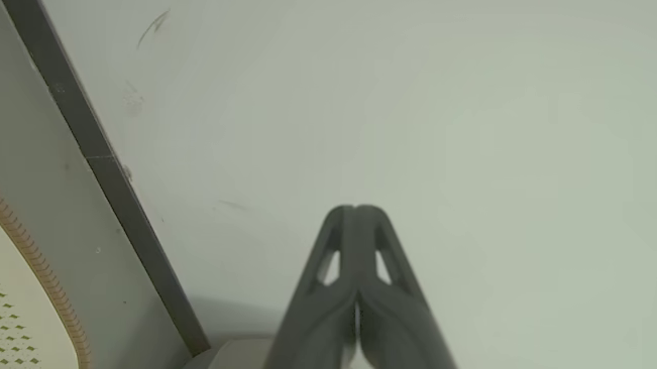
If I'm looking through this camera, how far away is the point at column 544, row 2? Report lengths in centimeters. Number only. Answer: 47.9
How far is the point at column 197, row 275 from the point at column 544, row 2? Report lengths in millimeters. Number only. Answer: 615
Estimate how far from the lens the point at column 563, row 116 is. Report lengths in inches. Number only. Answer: 21.5
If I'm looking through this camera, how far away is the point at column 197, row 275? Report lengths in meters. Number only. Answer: 0.789
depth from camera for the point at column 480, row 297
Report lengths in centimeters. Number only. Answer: 72.5
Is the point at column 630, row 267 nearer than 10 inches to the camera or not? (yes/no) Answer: No
